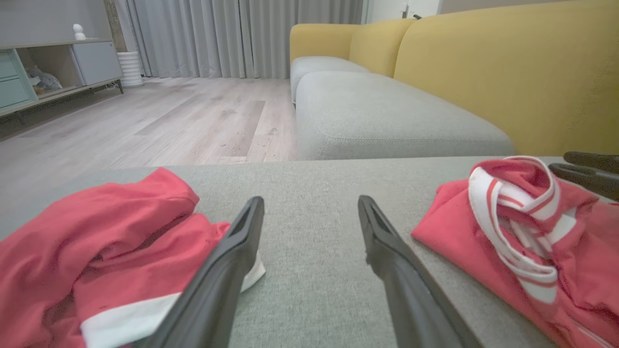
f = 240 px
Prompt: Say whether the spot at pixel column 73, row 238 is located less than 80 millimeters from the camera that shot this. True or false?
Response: False

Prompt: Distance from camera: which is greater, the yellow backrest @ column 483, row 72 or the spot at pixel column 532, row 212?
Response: I think the yellow backrest @ column 483, row 72.

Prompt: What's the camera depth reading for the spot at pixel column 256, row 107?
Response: Around 1965 millimeters.

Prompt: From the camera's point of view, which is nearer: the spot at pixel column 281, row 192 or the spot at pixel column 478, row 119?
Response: Looks like the spot at pixel column 281, row 192.

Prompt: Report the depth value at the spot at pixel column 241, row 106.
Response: It's 1975 millimeters away.

